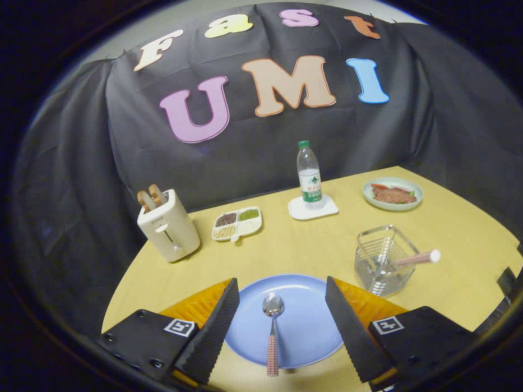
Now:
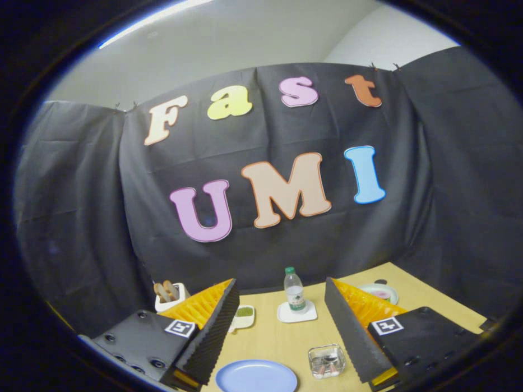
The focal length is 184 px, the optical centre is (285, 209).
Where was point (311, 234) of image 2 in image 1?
[317, 126]
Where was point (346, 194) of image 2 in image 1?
[350, 93]
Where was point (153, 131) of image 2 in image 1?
[144, 59]
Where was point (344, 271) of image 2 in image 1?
[352, 172]
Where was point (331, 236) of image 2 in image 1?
[337, 132]
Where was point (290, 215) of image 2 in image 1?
[294, 104]
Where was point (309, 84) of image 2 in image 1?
[309, 14]
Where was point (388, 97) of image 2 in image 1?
[387, 36]
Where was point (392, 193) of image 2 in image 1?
[395, 100]
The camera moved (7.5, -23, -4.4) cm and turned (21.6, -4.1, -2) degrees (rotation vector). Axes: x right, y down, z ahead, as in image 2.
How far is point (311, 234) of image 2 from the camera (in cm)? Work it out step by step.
Match in image 1: (317, 126)
Lens distortion: too large to triangulate
Depth by eye ≈ 79.8 cm
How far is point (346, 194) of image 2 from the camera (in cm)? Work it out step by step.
Match in image 1: (350, 93)
Lens distortion: too large to triangulate
Depth by eye ≈ 79.4 cm
